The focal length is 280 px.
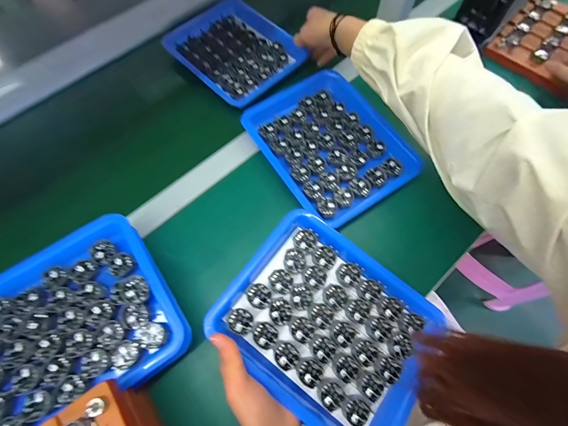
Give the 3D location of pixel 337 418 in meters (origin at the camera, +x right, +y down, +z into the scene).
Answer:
(0.054, 0.208, 0.289)

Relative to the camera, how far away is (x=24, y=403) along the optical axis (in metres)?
0.270

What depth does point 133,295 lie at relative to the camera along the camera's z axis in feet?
0.965

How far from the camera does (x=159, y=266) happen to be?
13.33 inches

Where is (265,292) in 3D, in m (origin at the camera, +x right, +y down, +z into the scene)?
(-0.020, 0.087, 0.315)

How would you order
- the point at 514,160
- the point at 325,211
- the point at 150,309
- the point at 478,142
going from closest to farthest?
the point at 514,160 < the point at 478,142 < the point at 150,309 < the point at 325,211

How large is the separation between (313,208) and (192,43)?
1.269ft

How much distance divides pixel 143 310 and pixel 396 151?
0.373 metres

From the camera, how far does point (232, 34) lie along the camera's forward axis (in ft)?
1.696

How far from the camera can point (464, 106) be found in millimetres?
270

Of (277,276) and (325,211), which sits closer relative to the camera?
(277,276)

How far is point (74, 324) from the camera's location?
29.6 cm

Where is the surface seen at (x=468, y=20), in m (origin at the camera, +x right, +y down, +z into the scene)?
(0.308, -0.320, 0.473)

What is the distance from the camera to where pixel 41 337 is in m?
0.290

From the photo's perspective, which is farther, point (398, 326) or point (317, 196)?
point (317, 196)

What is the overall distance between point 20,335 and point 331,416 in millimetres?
328

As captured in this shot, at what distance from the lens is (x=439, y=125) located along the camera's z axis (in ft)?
0.971

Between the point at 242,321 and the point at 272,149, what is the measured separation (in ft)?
0.768

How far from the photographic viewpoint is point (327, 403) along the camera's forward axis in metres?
0.285

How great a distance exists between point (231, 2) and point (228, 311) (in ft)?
1.850

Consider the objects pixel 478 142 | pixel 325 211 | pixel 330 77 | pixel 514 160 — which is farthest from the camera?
pixel 330 77

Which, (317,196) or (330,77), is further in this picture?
(330,77)
